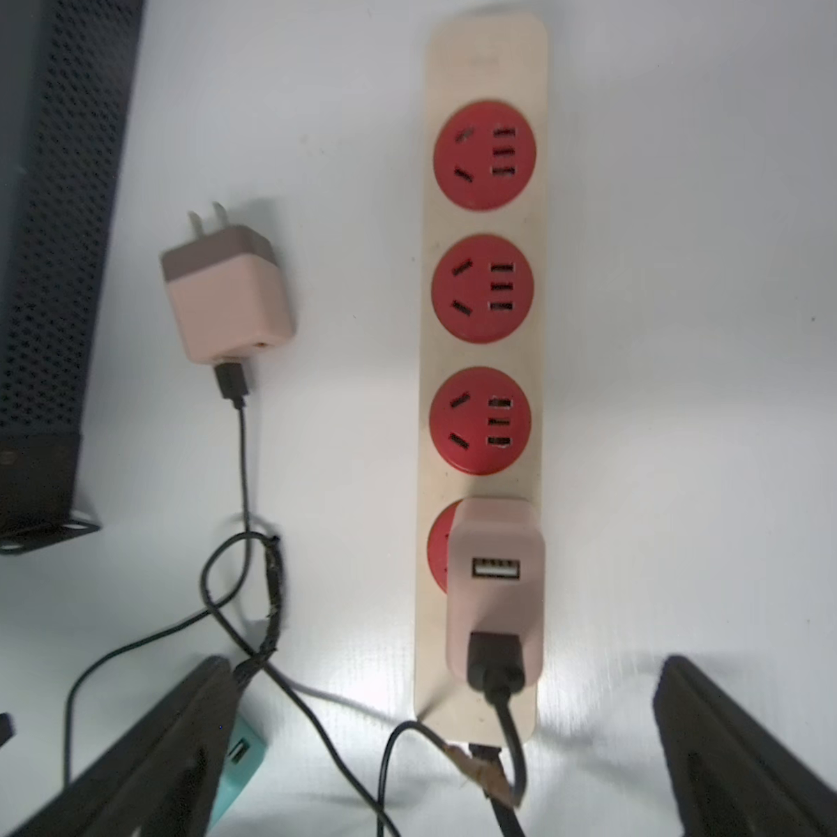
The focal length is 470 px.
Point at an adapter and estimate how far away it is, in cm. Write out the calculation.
Pixel: (223, 274)
Endpoints: (170, 299), (277, 266)
Apparent size = sqrt((277 - 170)^2 + (299 - 266)^2) = 112 px
Physical size: about 4.5 cm
Depth = focal length * physical size / apparent size = 470 * 4.5 / 112 = 18.9 cm
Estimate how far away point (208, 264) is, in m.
0.192
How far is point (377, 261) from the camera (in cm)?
20.8
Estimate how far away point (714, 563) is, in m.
0.188
